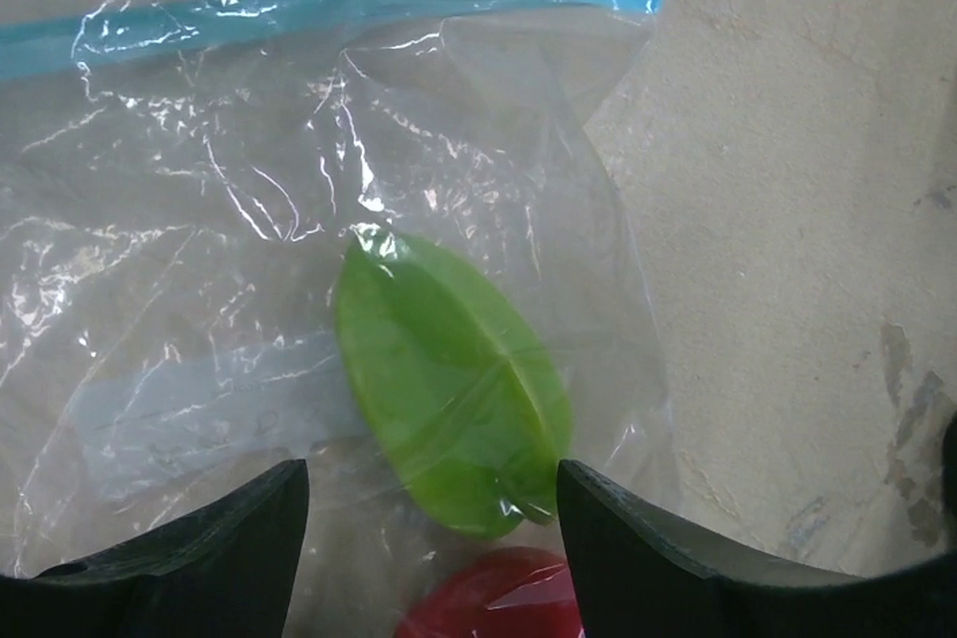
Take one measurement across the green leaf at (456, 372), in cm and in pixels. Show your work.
Physical size ~ 5.2 cm
Edges: (368, 423), (532, 330)
Size in the image = sqrt((532 - 368)**2 + (423 - 330)**2) = 189 px
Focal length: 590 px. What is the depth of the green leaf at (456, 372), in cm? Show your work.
Depth = focal length * physical size / size in the image = 590 * 5.2 / 189 = 16.2 cm
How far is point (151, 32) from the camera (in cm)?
17.7
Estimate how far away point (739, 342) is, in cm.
21.7
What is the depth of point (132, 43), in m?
0.18
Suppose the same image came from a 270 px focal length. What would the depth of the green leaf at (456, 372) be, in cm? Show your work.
Depth = focal length * physical size / size in the image = 270 * 5.2 / 189 = 7.4 cm
